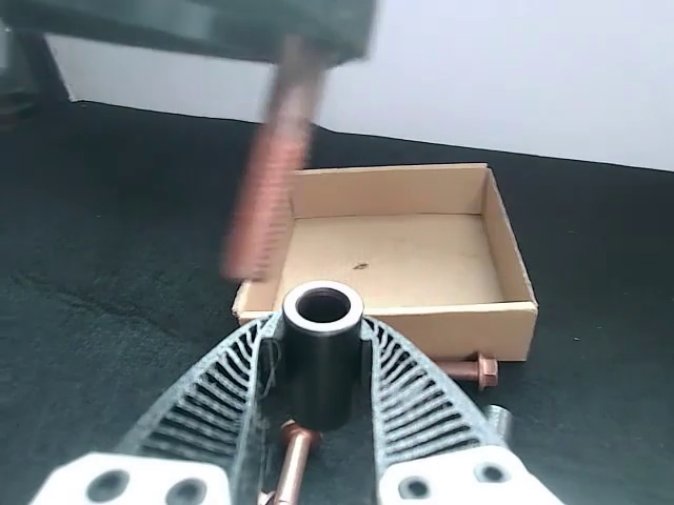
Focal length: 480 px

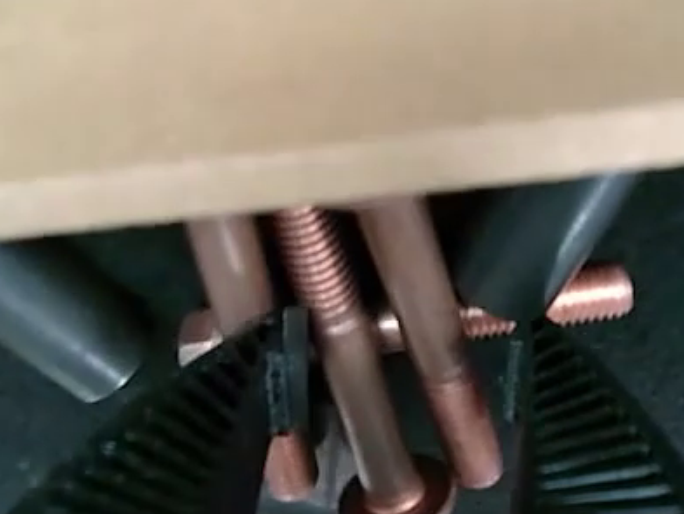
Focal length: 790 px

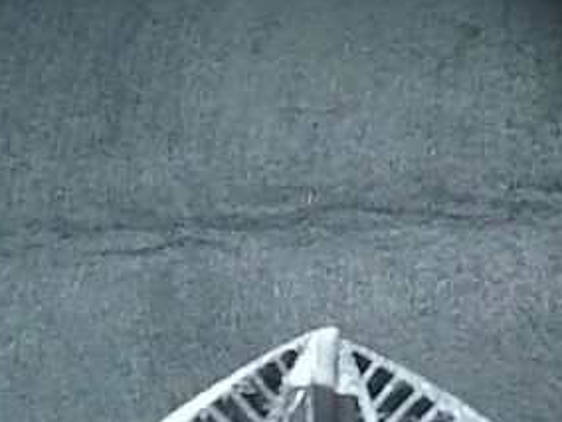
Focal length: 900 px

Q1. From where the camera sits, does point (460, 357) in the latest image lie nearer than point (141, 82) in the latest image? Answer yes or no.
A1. yes

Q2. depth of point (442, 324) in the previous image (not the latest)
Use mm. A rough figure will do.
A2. About 125mm.

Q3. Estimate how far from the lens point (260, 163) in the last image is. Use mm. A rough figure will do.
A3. Roughly 238mm from the viewpoint.

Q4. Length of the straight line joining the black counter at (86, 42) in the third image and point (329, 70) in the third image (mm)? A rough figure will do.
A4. That's roughly 75mm.

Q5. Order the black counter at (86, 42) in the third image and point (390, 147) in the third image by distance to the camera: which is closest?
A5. Closer: point (390, 147) in the third image

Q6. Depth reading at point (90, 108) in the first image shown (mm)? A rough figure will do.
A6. About 643mm from the camera.

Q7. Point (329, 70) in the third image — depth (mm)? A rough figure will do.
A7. The camera is 249mm from point (329, 70) in the third image.

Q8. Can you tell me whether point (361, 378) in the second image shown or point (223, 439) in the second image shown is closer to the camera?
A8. Point (223, 439) in the second image shown, it seems.

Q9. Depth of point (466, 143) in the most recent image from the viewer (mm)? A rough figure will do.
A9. It's roughly 226mm from the lens.

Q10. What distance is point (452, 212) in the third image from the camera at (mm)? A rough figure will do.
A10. Close to 217mm.

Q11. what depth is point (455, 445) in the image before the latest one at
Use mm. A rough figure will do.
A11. Roughly 133mm from the viewpoint.

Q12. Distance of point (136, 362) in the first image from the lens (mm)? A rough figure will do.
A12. Close to 291mm.

